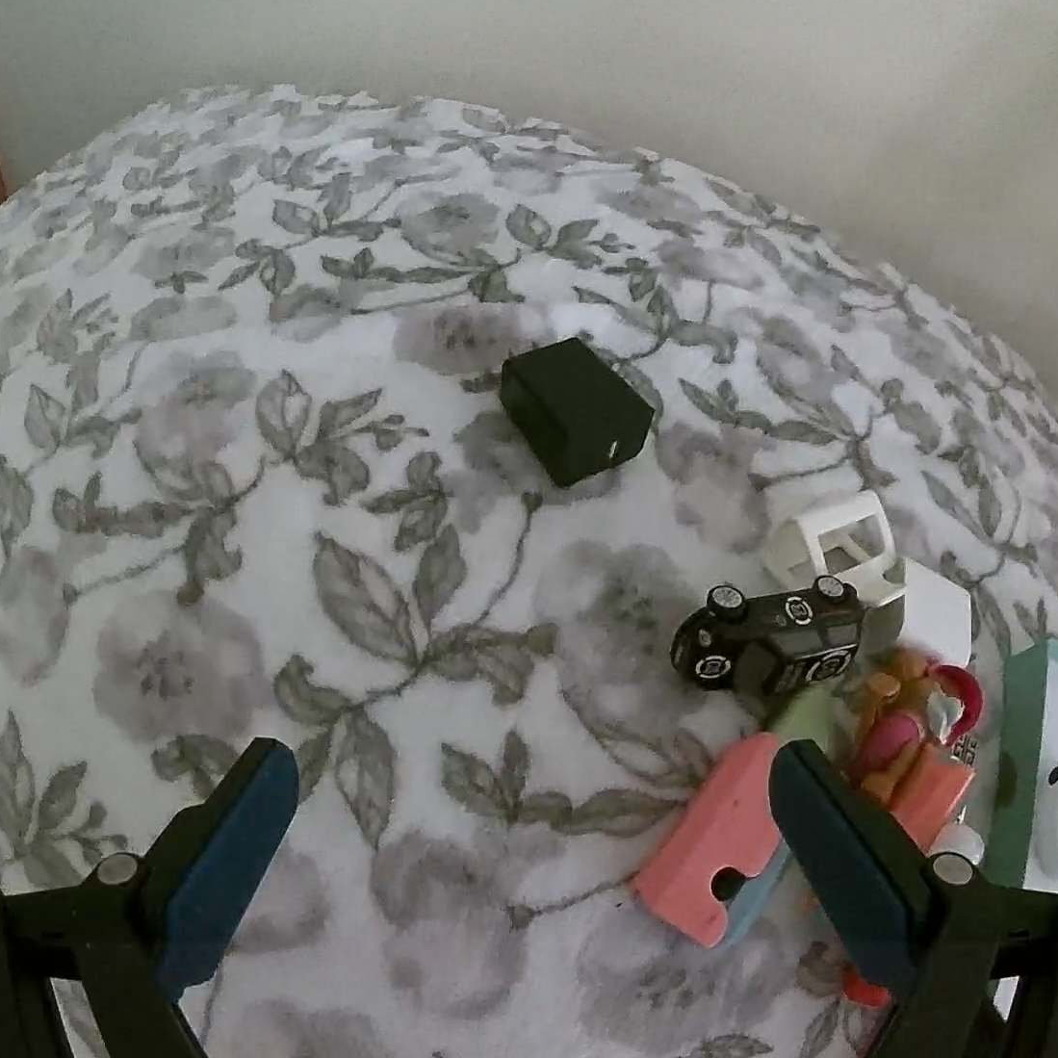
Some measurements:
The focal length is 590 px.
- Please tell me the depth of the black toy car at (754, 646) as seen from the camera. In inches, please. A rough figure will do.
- 7in
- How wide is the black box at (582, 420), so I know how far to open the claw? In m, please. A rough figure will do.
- 0.04m
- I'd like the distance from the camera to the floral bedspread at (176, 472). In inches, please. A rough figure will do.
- 8in
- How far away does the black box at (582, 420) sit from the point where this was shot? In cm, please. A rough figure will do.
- 21cm
